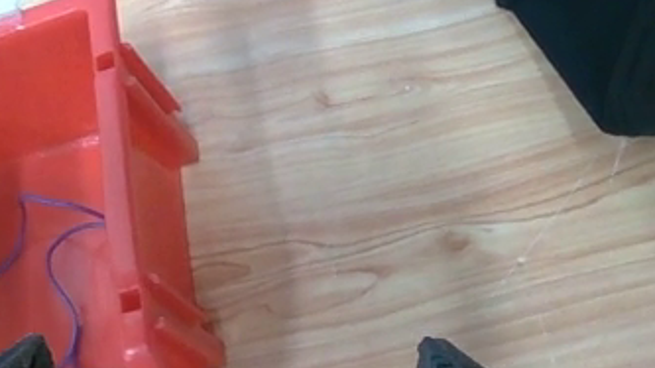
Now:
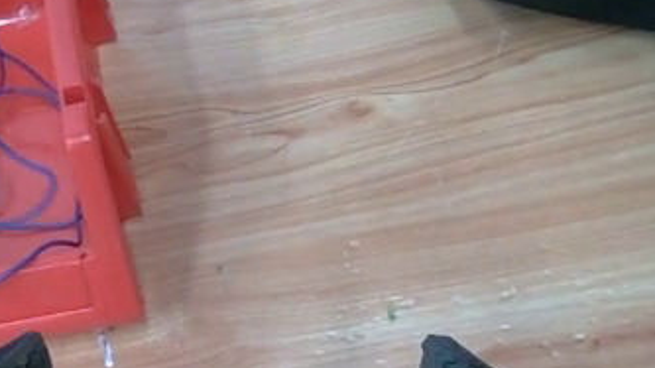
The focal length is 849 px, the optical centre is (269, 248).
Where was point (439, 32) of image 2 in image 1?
[547, 144]
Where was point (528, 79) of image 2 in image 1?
[650, 204]
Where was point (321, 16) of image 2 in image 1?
[413, 128]
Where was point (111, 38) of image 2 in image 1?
[192, 159]
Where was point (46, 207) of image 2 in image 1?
hidden
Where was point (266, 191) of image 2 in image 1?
[353, 340]
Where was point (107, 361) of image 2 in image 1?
out of view
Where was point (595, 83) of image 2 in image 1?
out of view
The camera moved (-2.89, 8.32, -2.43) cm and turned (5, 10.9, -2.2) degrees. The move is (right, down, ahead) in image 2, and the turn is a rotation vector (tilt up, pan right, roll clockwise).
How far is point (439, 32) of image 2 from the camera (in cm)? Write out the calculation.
In image 1: (547, 144)
Lens distortion: small
Corrected for the turn = (547, 144) rotated by (-5, -10.9, 2.2) degrees = (378, 229)
Disparity in y = 229 - 32 = 197 px
Pixels from centre = 229 - 248 = -19 px
Depth = (focal length * move down - pixels from centre * move ahead) / disparity = (849 * 8.32 - (-19) * (-2.43)) / 197 = (7063.68 - 46.17) / 197 = 7017.51 / 197 = 35.6 cm
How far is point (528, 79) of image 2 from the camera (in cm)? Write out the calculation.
In image 1: (650, 204)
Lens distortion: small
Corrected for the turn = (650, 204) rotated by (-5, -10.9, 2.2) degrees = (469, 290)
Disparity in y = 290 - 79 = 211 px
Pixels from centre = 290 - 248 = 42 px
Depth = (focal length * move down - pixels from centre * move ahead) / disparity = (849 * 8.32 - 42 * (-2.43)) / 211 = (7063.68 - (-102.06)) / 211 = 7165.74 / 211 = 34.0 cm
